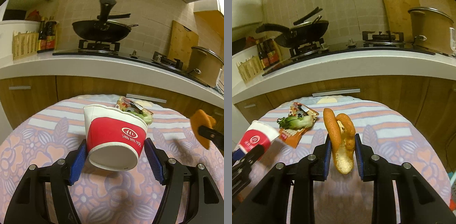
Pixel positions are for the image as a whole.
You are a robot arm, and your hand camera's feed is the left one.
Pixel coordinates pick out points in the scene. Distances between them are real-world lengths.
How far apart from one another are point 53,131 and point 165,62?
62.3cm

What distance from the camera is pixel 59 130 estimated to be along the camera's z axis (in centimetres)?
17.9

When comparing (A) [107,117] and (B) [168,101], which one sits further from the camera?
(B) [168,101]

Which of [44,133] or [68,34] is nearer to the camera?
[44,133]

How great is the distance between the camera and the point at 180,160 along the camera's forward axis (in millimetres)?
162

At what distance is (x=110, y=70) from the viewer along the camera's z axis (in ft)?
0.87

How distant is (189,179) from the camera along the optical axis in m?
0.05

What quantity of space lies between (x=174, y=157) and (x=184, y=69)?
720 millimetres

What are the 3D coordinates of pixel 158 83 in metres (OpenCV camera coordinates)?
(0.138, -0.087, 0.285)

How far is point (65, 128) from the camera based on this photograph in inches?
7.40

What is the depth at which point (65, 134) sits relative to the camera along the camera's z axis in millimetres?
177

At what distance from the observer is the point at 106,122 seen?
11.2cm

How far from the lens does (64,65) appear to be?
25.3 centimetres

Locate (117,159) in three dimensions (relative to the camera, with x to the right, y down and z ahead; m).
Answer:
(0.005, 0.049, 0.101)

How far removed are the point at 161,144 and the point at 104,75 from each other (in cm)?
22.2

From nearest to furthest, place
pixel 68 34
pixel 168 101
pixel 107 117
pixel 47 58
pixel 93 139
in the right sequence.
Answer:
1. pixel 93 139
2. pixel 107 117
3. pixel 47 58
4. pixel 168 101
5. pixel 68 34

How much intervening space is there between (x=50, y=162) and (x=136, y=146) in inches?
5.09
